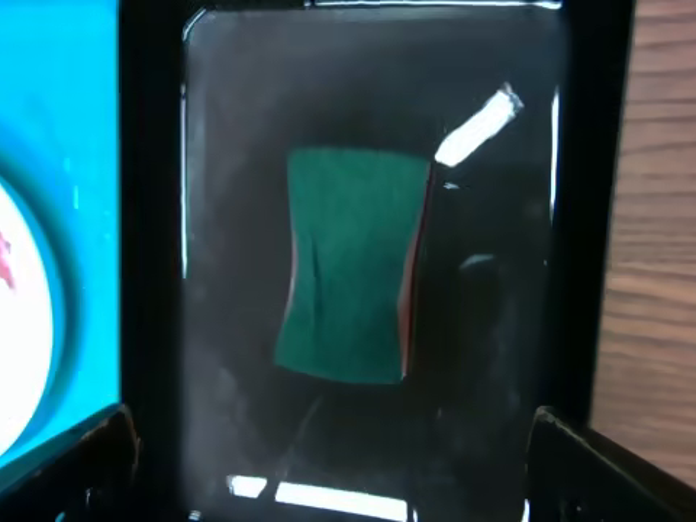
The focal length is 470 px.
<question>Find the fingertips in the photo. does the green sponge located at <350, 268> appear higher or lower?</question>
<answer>higher</answer>
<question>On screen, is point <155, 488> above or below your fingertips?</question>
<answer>below</answer>
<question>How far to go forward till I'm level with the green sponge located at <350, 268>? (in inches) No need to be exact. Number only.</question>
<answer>4</answer>
